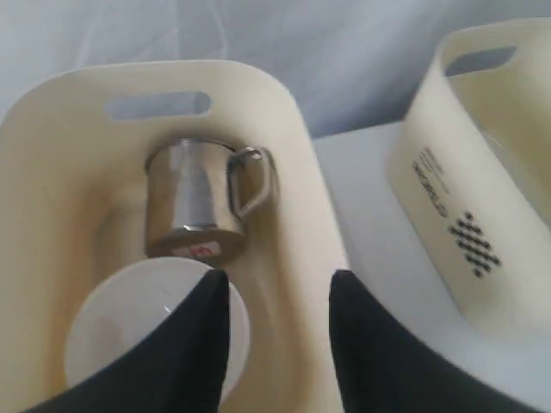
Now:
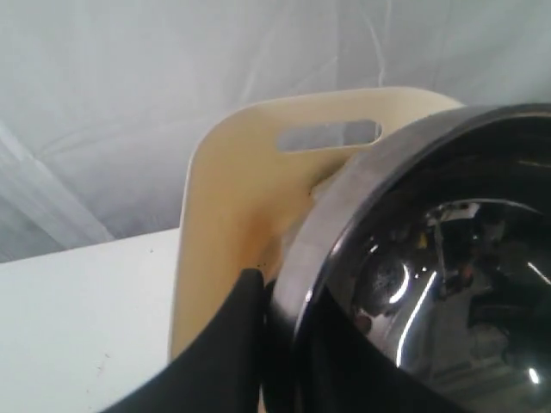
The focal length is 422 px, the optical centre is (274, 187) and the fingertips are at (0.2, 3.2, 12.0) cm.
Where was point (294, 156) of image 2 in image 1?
[127, 124]
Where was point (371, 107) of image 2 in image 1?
[201, 78]
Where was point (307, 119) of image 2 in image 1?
[138, 86]
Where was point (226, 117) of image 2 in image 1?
[41, 83]
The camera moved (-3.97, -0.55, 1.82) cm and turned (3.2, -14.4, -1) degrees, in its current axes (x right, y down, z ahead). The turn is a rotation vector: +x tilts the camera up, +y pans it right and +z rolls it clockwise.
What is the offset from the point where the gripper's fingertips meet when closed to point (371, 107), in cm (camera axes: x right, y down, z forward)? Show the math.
In image 1: (201, 78)
Lens distortion: small
Corrected for the turn = (201, 78) rotated by (-3.2, 14.4, 1) degrees = (310, 104)
Parallax in x = 310 - 371 = -61 px
Pixels from centre = 310 - 274 = 36 px
Depth = (focal length * move right - pixels from centre * move ahead) / parallax = (422 * (-3.97) - 36 * 1.82) / (-61) = (-1675.34 - 65.52) / (-61) = -1740.86 / (-61) = 28.5 cm
Right of the camera = (x - centre x) * depth / focal length = (371 - 274) * 28.5 / 422 = 6.6 cm
Down from the camera = (y - centre y) * depth / focal length = (107 - 187) * 28.5 / 422 = -5.4 cm
From the fingertips = (right, down, depth) - fingertips = (6.6, -5.4, 28.5) - (0.2, 3.2, 12.0) = (6.4, -8.6, 16.5) cm
Between the fingers? no
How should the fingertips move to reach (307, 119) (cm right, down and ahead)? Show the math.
In image 1: (138, 86)
Lens distortion: small
Corrected for the turn = (138, 86) rotated by (-3.2, 14.4, 1) degrees = (251, 113)
Parallax in x = 251 - 307 = -56 px
Pixels from centre = 251 - 274 = -23 px
Depth = (focal length * move right - pixels from centre * move ahead) / parallax = (422 * (-3.97) - (-23) * 1.82) / (-56) = (-1675.34 - (-41.86)) / (-56) = -1633.48 / (-56) = 29.2 cm
Right of the camera = (x - centre x) * depth / focal length = (307 - 274) * 29.2 / 422 = 2.3 cm
Down from the camera = (y - centre y) * depth / focal length = (119 - 187) * 29.2 / 422 = -4.7 cm
From the fingertips = (right, down, depth) - fingertips = (2.3, -4.7, 29.2) - (0.2, 3.2, 12.0) = (2.1, -7.9, 17.2) cm
Between the fingers? no
